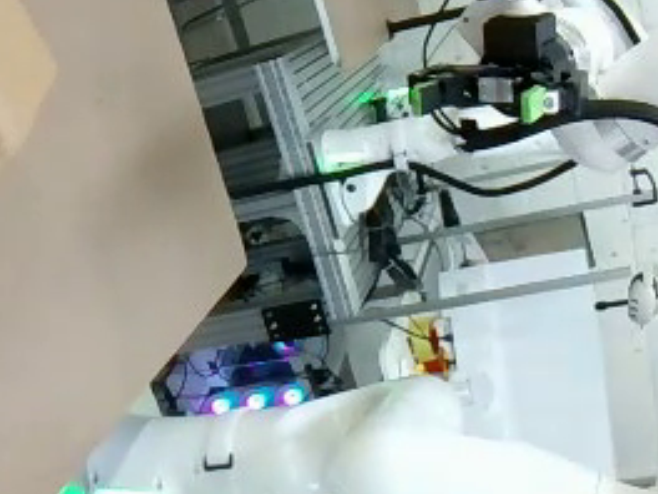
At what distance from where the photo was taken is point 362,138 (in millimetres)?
1875

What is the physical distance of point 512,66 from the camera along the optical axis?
0.788 meters

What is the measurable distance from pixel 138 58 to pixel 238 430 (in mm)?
401

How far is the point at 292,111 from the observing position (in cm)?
180.4

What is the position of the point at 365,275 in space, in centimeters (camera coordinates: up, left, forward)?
(-6.3, -8.2, 202.3)

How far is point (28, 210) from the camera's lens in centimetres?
70.6

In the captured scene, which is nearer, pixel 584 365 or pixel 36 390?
pixel 36 390

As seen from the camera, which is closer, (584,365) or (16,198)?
(16,198)

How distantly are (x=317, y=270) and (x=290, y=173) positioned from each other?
22.3 centimetres

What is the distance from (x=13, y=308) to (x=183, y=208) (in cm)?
31.9

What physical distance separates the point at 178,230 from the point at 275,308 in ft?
3.480

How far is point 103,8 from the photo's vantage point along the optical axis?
34.48 inches

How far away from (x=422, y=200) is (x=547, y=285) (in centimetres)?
57.5

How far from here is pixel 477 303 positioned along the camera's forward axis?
1880 millimetres

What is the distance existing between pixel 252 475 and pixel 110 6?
498mm

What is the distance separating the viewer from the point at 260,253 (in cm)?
213.4

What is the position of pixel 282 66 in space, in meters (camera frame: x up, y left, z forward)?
(0.362, 0.087, 1.790)

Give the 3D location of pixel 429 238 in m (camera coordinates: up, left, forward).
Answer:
(0.024, -0.265, 2.362)

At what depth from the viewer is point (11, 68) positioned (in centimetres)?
54.4

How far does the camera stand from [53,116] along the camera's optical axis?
762 mm
